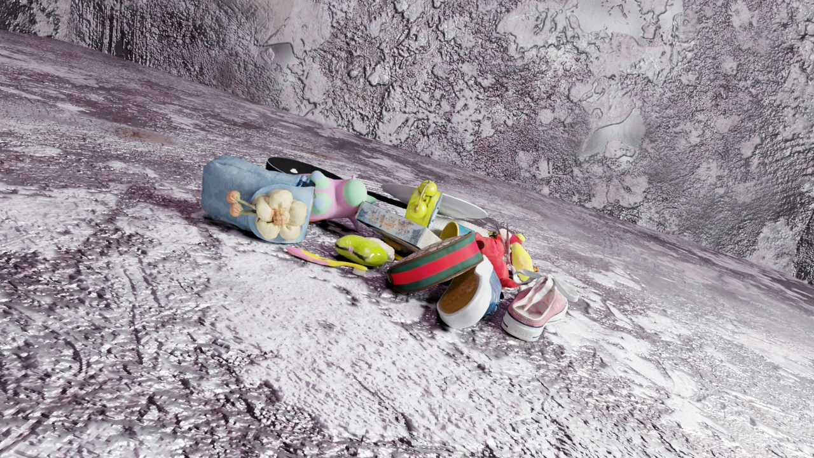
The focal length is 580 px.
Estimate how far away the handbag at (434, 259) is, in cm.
95.6
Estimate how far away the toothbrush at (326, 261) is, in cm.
93.9
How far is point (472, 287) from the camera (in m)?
0.880
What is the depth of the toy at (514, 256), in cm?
124.6
